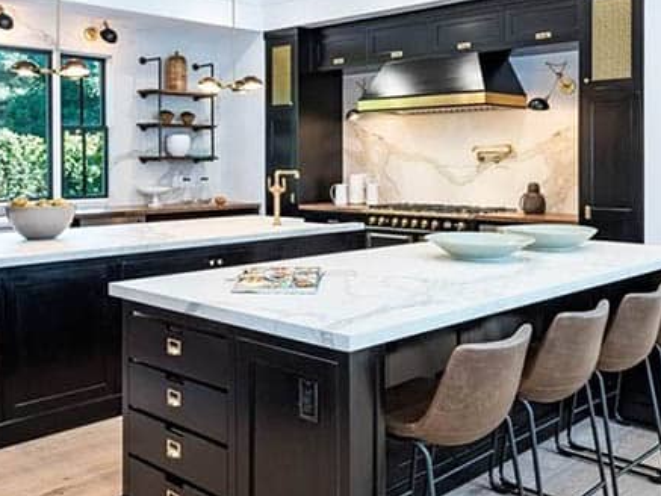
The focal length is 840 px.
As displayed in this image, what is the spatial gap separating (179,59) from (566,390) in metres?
6.06

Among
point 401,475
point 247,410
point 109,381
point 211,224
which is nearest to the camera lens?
point 247,410

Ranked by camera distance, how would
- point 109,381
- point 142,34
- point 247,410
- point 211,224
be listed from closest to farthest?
point 247,410
point 109,381
point 211,224
point 142,34

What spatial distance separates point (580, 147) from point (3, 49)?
184 inches

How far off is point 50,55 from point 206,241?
3.52 metres

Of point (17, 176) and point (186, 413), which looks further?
point (17, 176)

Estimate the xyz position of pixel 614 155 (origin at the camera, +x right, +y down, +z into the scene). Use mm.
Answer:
(1880, -613, 5616)

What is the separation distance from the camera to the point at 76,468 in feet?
11.7

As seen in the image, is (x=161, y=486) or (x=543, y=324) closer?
(x=161, y=486)

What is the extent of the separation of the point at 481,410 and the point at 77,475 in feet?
6.39

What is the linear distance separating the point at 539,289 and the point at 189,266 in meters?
2.34

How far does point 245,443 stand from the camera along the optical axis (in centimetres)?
241

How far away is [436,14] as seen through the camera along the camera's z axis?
6881mm

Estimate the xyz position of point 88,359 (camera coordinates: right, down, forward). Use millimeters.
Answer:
(-1213, 558, 4185)

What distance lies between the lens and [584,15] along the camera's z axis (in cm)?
575

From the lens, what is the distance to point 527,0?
247 inches

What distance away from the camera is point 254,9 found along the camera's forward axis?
7.99 meters

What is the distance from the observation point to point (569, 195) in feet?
22.0

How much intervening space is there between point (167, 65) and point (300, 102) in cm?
130

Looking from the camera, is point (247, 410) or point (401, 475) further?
point (401, 475)

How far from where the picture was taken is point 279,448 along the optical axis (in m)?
2.31

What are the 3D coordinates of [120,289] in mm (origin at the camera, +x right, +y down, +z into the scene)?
(-718, 143, 2859)

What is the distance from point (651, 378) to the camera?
349 centimetres
